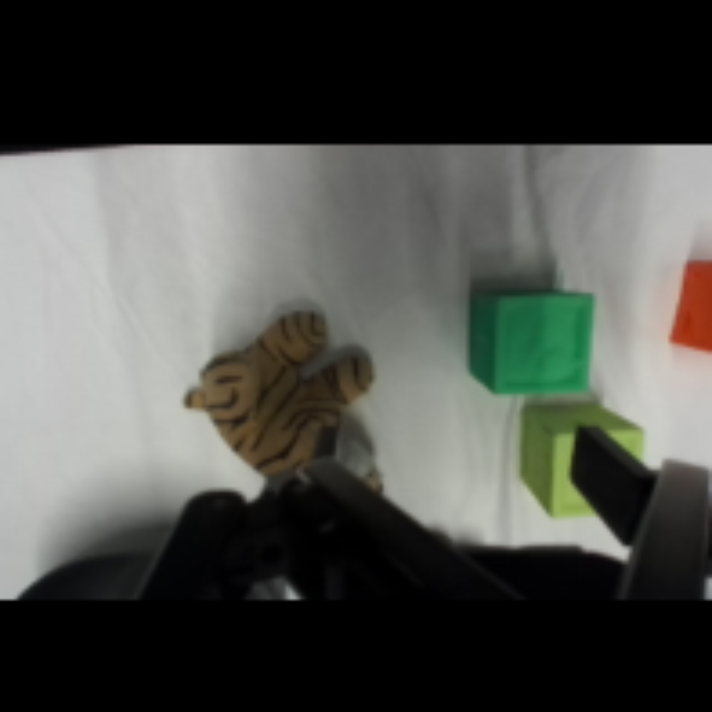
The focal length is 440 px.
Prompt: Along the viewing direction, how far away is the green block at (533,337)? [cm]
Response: 24.4 centimeters.

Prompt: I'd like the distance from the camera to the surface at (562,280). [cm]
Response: 28.7 centimeters.

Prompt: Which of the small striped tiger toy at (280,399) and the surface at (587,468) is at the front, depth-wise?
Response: The surface at (587,468).

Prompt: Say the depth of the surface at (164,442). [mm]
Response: 303 millimeters.

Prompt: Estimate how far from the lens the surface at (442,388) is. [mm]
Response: 299 millimeters.

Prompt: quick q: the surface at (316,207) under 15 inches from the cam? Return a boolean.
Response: True

